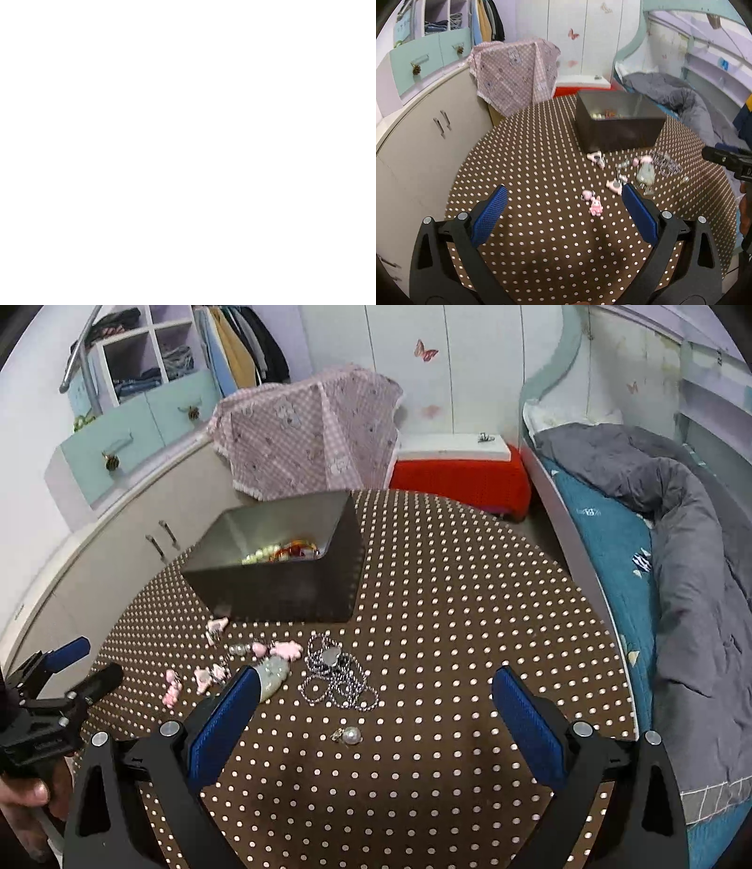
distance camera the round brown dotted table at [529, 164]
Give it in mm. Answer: 208 mm.
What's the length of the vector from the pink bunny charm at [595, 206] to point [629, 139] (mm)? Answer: 120 mm.
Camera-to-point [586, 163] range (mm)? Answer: 213 mm.
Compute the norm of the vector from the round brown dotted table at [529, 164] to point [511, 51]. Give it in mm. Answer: 854 mm.
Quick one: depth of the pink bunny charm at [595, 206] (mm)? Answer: 158 mm.
